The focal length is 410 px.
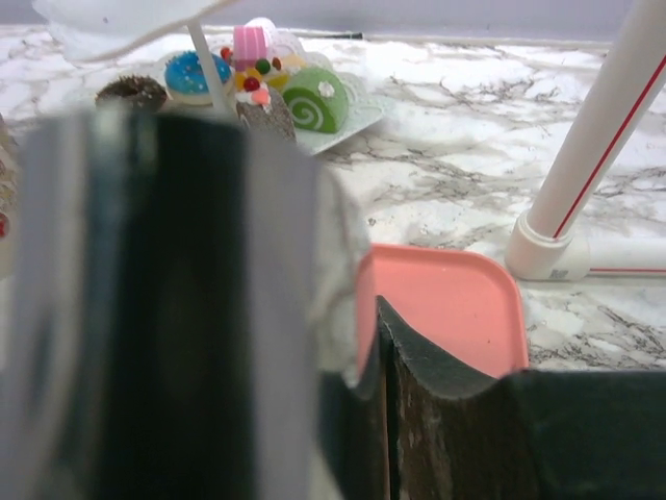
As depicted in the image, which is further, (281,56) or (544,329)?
(281,56)

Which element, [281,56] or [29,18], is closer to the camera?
[281,56]

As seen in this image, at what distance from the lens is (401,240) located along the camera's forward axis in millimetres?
312

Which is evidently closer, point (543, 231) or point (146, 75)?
point (543, 231)

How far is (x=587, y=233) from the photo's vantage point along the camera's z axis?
1.005 ft

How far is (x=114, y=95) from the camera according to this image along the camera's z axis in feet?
1.284

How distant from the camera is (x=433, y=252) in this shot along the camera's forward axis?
0.950ft

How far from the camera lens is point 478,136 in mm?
377

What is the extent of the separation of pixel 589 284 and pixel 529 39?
346 mm

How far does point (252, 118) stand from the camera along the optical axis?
0.337m

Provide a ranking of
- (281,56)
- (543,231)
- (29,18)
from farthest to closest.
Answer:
(29,18)
(281,56)
(543,231)

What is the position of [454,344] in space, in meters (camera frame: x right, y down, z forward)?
(0.075, 0.058, 0.258)

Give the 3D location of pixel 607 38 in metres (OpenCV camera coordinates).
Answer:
(0.316, -0.250, 0.469)

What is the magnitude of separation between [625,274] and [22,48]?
713 millimetres

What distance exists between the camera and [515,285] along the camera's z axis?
0.268 metres

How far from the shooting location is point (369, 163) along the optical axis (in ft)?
1.193

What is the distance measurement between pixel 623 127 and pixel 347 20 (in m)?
0.426

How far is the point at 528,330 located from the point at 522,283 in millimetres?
35

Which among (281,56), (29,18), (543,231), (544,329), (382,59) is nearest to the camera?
(543,231)

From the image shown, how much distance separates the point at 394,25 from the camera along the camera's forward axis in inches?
19.84

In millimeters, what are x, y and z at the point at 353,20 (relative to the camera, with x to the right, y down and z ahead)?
(21, -293, 510)

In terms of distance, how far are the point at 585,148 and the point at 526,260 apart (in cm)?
8.9
